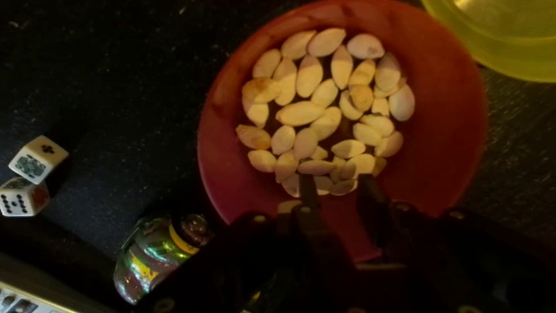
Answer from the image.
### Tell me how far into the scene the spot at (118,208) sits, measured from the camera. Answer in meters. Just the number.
0.188

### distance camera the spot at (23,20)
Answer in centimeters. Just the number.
14.0

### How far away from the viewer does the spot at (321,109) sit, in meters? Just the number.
0.160

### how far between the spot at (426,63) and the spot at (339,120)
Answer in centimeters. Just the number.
4.7

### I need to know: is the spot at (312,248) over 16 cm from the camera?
No

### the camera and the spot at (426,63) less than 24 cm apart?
Yes

